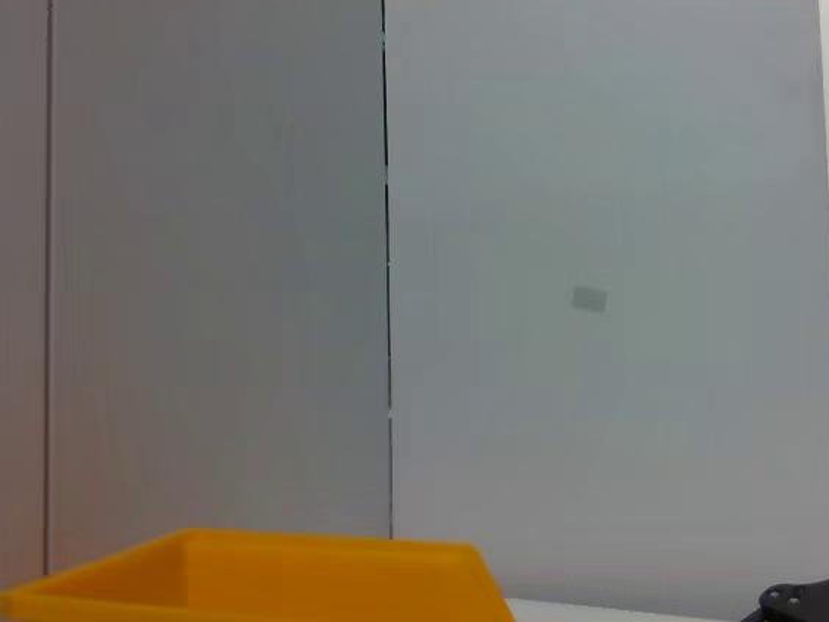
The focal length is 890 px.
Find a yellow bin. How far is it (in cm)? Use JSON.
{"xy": [191, 577], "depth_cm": 52.6}
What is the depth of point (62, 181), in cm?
52.0
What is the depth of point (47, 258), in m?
0.507
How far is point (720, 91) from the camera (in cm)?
78.7
